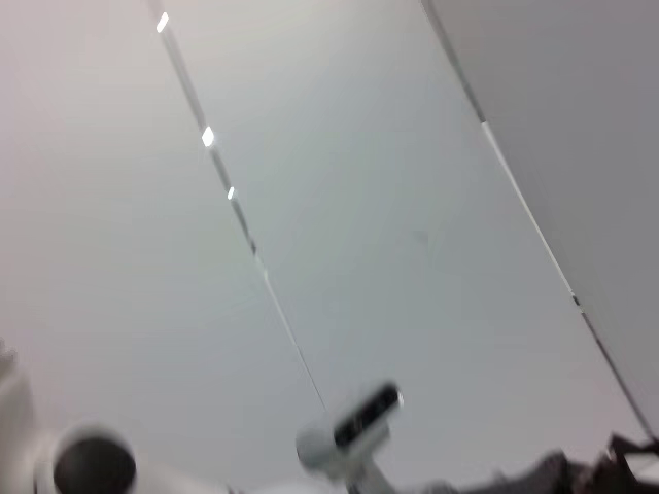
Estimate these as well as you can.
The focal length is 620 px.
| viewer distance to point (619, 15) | 0.72m |
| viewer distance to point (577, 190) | 0.86m |
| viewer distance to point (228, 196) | 0.91m |
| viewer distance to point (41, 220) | 0.88m |
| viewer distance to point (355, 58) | 0.98m |
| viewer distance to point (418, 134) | 0.96m |
